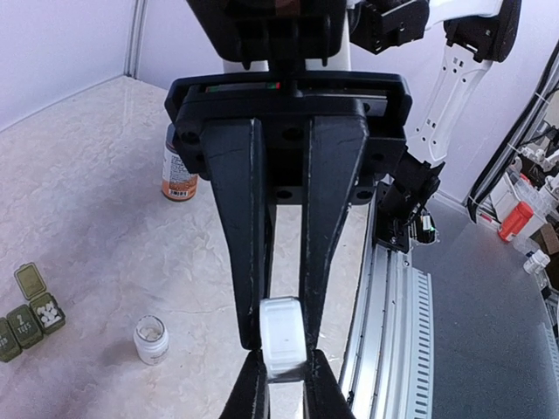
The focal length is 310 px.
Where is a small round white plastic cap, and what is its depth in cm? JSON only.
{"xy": [282, 329], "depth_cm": 8.3}
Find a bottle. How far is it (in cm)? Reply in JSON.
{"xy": [179, 183], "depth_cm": 41.4}
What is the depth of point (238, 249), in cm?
9.6
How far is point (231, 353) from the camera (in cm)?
29.6
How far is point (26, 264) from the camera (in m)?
0.278
